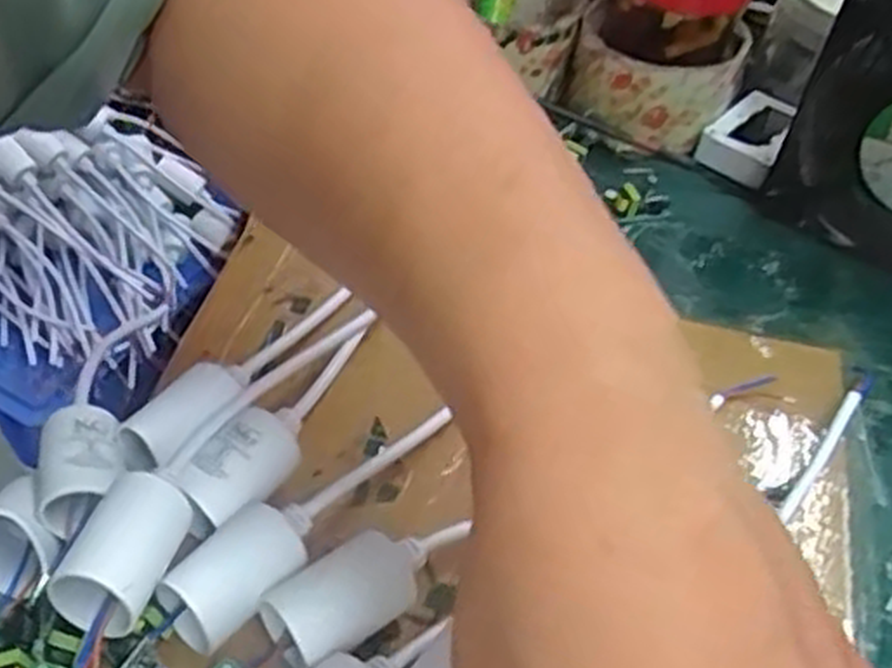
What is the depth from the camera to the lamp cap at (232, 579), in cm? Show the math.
Edge pixels: (296, 509), (174, 632)
Physical span across the line of sight ≈ 5.5 cm
Apparent span = √((296 − 174)² + (632 − 509)²) = 173 px
Focal length ≈ 980 px
Distance = focal length × physical span / apparent span = 980 × 5.5 / 173 = 31.2 cm
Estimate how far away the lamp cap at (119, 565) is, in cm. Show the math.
Edge pixels: (165, 478), (76, 628)
Physical span across the line of sight ≈ 5.2 cm
Apparent span = √((165 − 76)² + (628 − 478)²) = 174 px
Distance = focal length × physical span / apparent span = 980 × 5.2 / 174 = 29.3 cm
